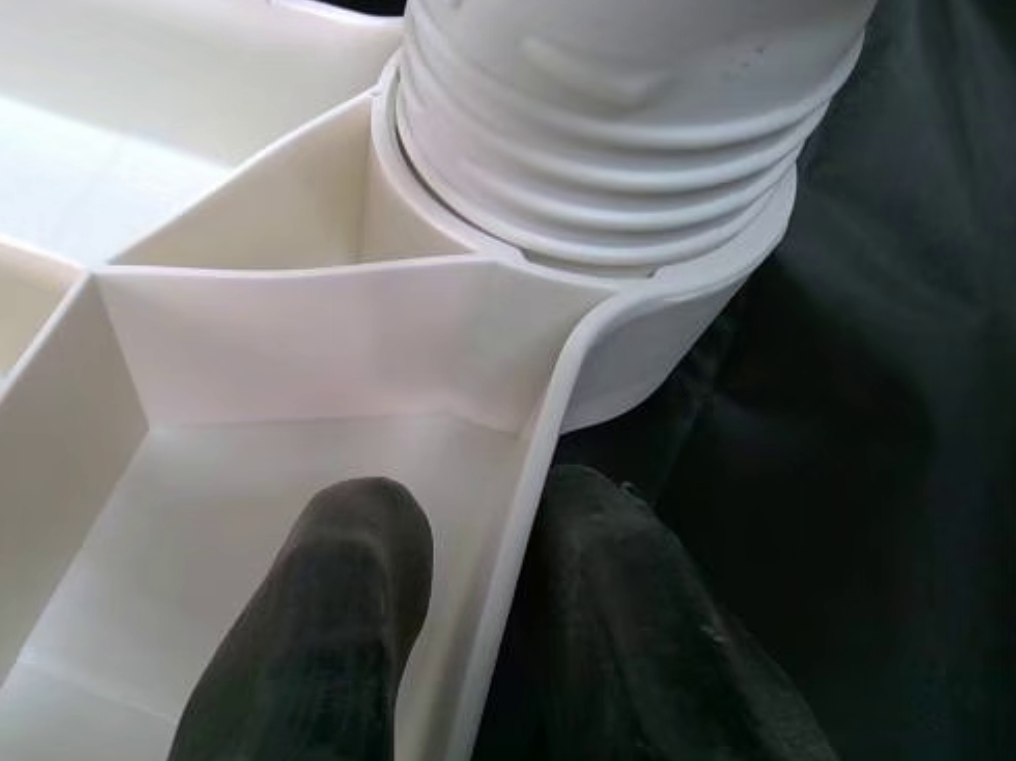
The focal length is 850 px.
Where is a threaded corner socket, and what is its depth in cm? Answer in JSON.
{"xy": [631, 137], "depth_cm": 8.4}
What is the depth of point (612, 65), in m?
0.078
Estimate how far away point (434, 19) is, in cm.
8.8
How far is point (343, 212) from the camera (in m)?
0.133
